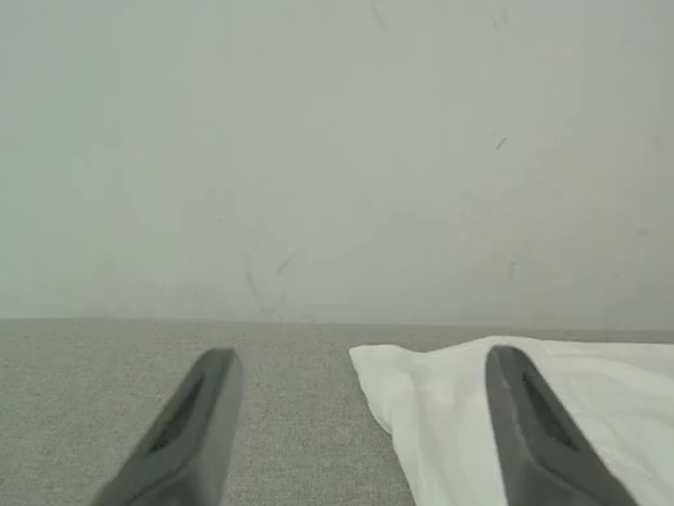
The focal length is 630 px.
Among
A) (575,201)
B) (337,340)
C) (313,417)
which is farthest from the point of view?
(575,201)

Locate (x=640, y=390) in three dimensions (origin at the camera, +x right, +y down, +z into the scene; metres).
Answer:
(0.195, 0.089, 0.386)

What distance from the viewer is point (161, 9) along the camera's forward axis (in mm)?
529

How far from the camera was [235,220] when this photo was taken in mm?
612

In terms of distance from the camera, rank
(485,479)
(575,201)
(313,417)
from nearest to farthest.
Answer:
(485,479) < (313,417) < (575,201)

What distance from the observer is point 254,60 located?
0.544 meters

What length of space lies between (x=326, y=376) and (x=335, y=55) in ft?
0.910

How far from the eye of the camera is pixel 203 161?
1.925 ft

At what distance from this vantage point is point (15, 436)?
366 millimetres

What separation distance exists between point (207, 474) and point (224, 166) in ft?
1.724

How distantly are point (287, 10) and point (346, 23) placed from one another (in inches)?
1.93

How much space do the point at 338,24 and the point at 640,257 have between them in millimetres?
367

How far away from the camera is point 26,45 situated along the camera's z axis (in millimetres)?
549

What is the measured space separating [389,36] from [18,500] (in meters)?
0.422

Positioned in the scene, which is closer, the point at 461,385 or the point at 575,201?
the point at 461,385

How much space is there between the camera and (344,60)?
0.539 meters

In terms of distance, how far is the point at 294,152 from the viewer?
1.897 feet

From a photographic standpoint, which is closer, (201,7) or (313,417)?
(313,417)

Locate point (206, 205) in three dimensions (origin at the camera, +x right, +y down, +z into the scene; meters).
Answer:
(-0.124, -0.044, 0.607)

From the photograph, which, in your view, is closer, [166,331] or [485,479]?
[485,479]

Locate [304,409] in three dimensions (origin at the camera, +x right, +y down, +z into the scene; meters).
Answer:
(-0.020, 0.096, 0.380)

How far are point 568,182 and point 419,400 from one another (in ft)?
1.008

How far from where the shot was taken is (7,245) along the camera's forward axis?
0.638 m
